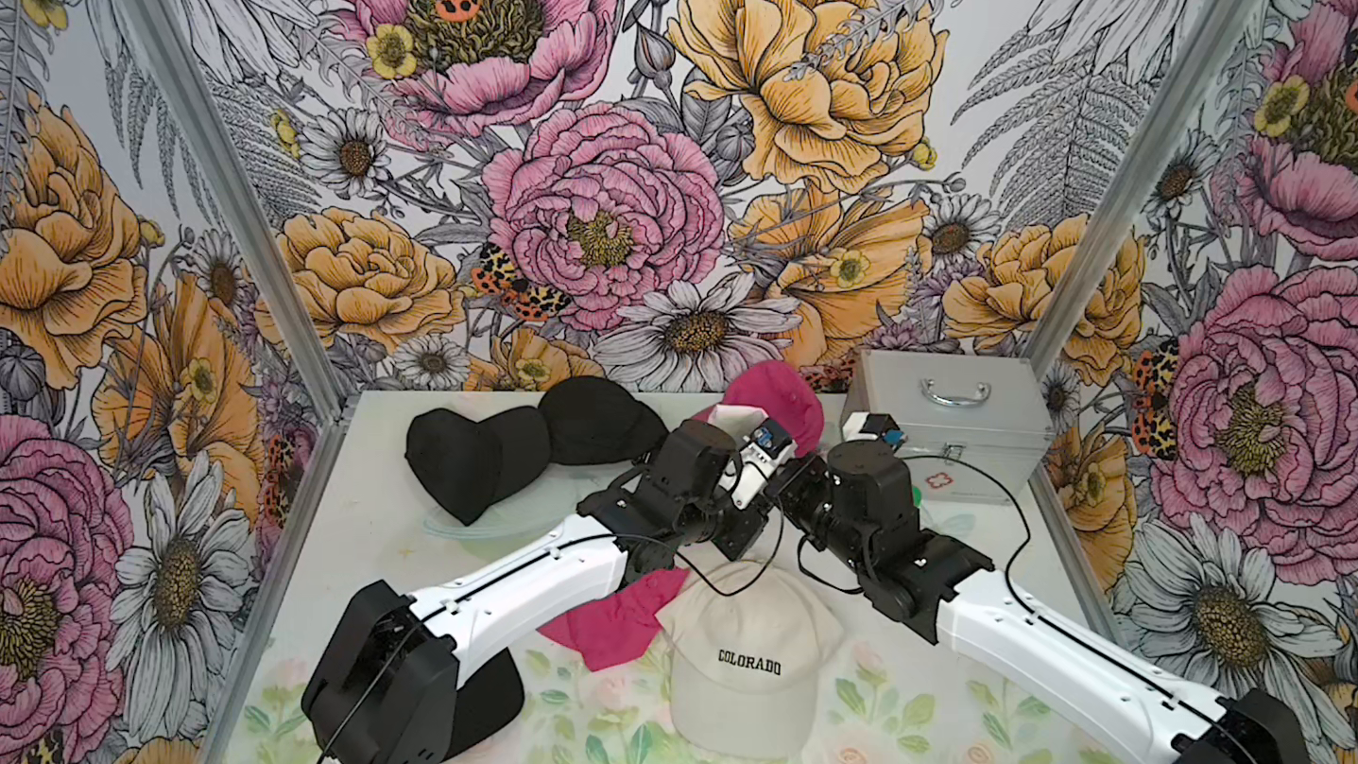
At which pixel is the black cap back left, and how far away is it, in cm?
(432, 441), 112.3 cm
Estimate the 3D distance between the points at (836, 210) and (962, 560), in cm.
60.3
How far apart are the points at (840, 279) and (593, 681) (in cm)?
69.0
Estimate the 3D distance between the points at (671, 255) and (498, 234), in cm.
25.3
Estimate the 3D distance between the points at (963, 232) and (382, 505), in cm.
94.8
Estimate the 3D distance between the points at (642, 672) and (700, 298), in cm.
57.2
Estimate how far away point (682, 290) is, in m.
1.11
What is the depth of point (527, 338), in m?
1.18
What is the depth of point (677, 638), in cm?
93.1
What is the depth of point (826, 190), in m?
0.99
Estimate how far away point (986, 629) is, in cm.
54.0
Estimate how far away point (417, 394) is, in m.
1.27
